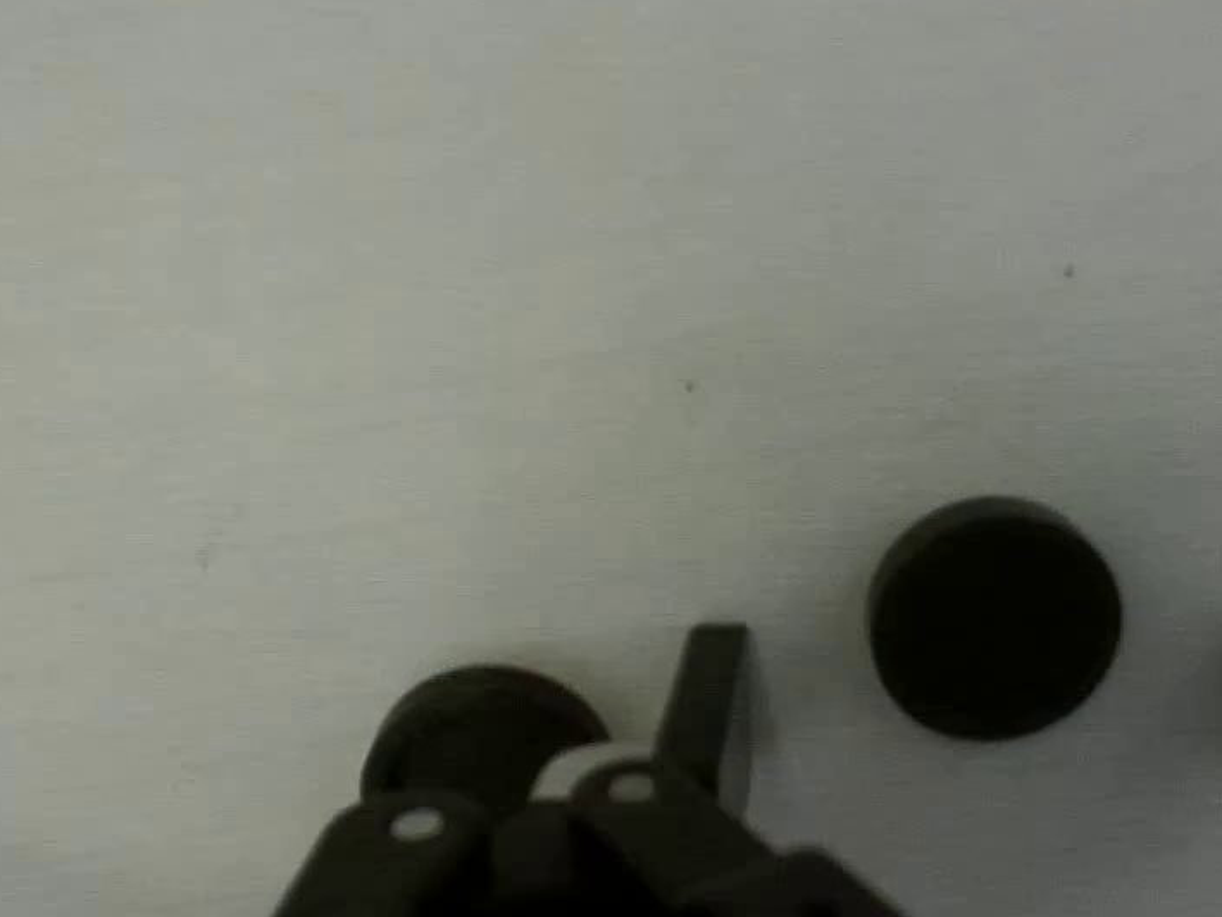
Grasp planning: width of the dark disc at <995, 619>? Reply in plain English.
The physical width of the dark disc at <995, 619> comes out to 1.2 inches.
